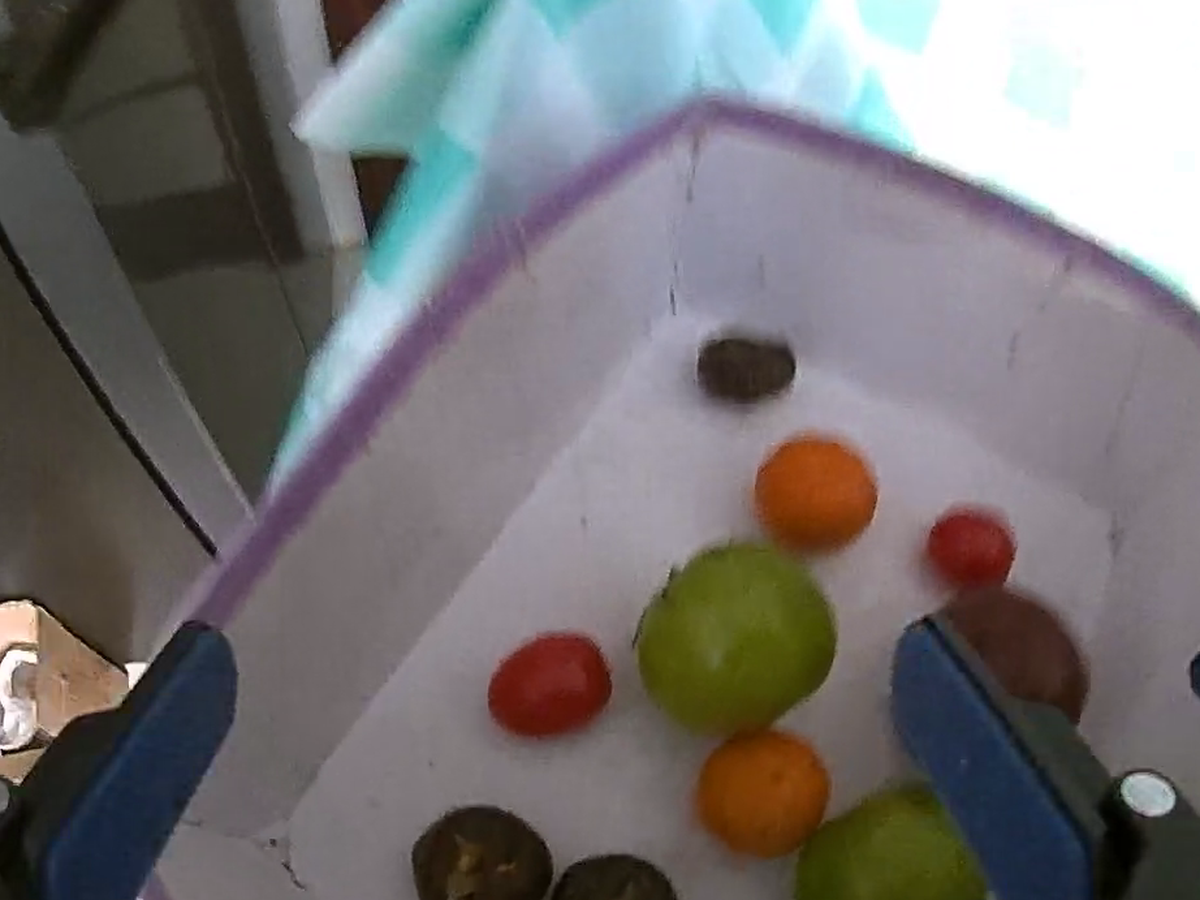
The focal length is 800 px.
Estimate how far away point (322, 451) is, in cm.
19.1
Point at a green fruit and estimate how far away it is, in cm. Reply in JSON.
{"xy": [739, 637], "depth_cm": 21.7}
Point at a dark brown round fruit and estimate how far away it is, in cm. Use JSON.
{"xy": [479, 866], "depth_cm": 20.8}
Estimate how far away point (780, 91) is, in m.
0.367
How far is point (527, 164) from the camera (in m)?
0.271
